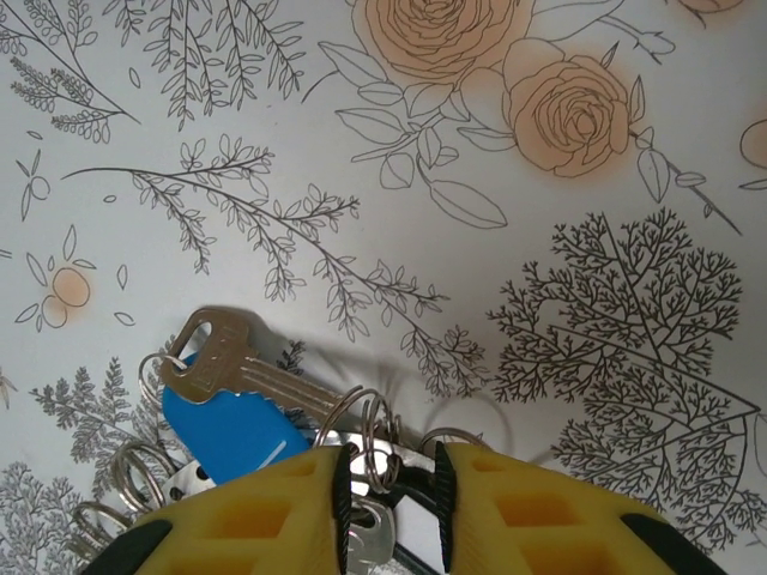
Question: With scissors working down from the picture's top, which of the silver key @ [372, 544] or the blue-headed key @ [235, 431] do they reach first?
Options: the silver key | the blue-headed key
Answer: the blue-headed key

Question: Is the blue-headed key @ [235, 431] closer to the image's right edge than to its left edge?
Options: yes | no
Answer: no

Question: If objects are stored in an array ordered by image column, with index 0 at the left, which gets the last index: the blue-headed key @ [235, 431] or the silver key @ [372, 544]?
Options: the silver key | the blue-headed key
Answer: the silver key

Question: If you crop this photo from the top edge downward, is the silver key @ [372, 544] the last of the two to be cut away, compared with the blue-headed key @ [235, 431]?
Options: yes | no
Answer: yes

